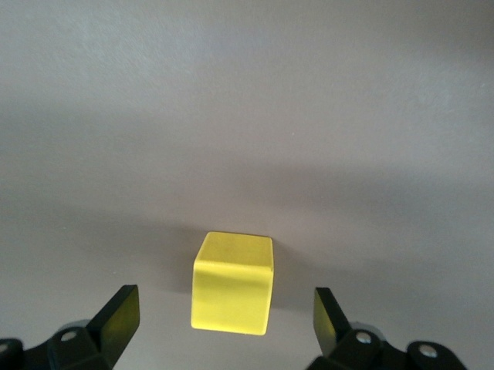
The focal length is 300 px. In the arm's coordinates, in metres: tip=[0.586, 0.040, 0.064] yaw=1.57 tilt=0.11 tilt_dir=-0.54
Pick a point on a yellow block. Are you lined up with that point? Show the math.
Yellow block: at (234, 265)
Going straight down, the gripper lands at: (232, 277)
Gap right in the image ~ 0.000 m
Gap up in the image ~ 0.007 m
Image right, in the arm's axes = (cos(yaw), sin(yaw)) = (cos(1.57), sin(1.57)) = (0.001, 1.000)
Image up, in the arm's axes = (-sin(yaw), cos(yaw)) = (-1.000, 0.001)
Move = gap right * image right + gap up * image up = 0.000 * (0.001, 1.000) + 0.007 * (-1.000, 0.001) = (-0.007, 0.000) m
New position = tip + move = (0.586, 0.040) + (-0.007, 0.000) = (0.579, 0.040) m
Distance to move = sqrt((-0.007)**2 + 0.000**2) = 0.007 m
Lined up (within 0.02 m)? 0.007 < 0.02, so yes
